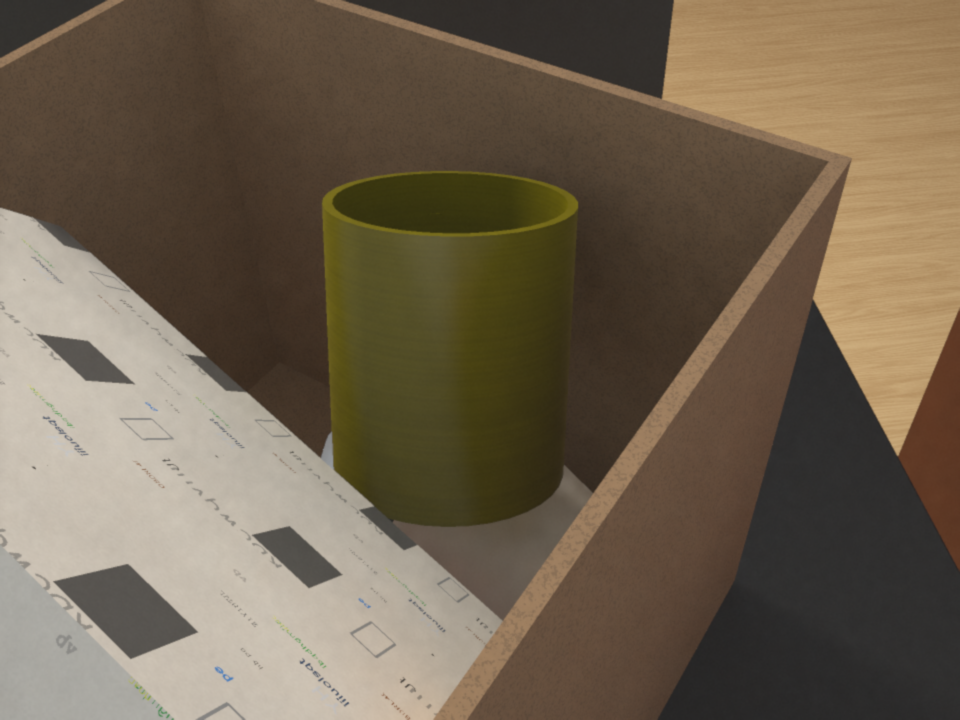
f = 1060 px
Question: ok so the mug near (449, 342) and the point at (251, 213), which one is further away from the camera in this shot
Answer: point at (251, 213)

Question: ok so the point at (218, 593) and the point at (368, 21), which one is further away from the camera in this shot
Answer: point at (368, 21)

Question: ok so the point at (173, 517) and the point at (569, 231), which one is further away from the camera in this shot
Answer: point at (569, 231)

Question: what depth is the point at (475, 564) at
Answer in centimeters.
Answer: 37.9

